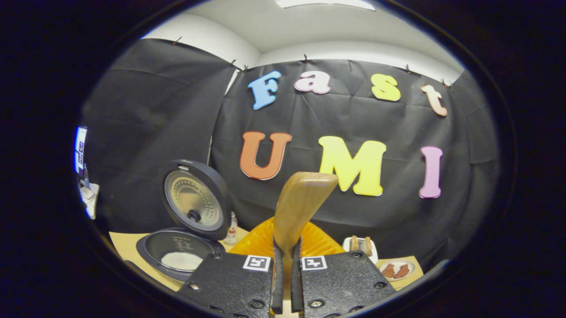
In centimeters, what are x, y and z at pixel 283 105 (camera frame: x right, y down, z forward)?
(-0.4, -40.5, 83.4)

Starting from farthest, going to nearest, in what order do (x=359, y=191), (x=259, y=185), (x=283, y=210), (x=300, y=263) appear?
(x=259, y=185)
(x=359, y=191)
(x=283, y=210)
(x=300, y=263)

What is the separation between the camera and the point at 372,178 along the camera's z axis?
589 mm

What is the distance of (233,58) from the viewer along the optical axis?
1.00m

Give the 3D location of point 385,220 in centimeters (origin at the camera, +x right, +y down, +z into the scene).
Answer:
(49.9, 32.6, 50.9)

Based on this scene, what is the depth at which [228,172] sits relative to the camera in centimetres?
84.4

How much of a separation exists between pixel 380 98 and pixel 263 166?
855 millimetres

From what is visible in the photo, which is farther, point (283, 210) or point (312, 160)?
point (312, 160)

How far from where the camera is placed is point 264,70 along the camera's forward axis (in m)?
0.97

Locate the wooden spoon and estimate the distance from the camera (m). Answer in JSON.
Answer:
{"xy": [297, 207], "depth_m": 0.084}

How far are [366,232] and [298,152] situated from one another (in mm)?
596

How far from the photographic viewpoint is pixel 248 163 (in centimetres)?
81.0

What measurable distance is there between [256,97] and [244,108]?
129mm

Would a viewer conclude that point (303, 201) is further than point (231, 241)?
No

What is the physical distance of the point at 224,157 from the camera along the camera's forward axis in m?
0.88

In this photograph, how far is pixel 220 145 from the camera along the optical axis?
910 millimetres

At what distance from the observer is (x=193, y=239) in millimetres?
274

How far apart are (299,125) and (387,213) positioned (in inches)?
28.15
